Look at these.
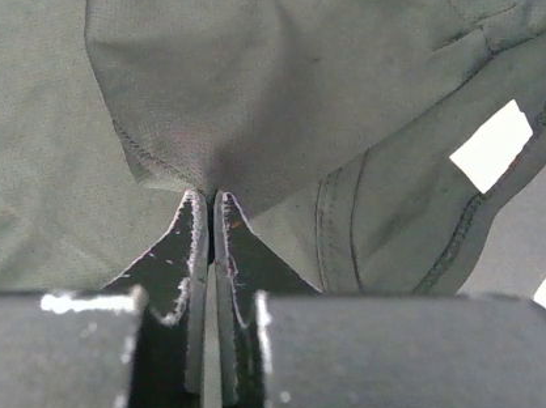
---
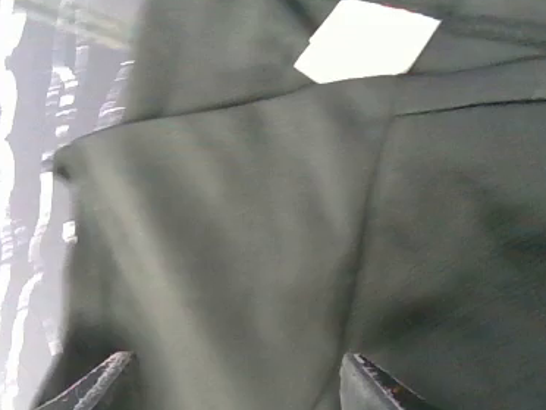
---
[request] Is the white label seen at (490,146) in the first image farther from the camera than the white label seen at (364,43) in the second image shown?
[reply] Yep.
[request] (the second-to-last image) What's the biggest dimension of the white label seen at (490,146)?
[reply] About 3.1 centimeters.
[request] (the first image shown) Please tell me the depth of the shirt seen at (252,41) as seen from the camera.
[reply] About 20.1 centimeters.
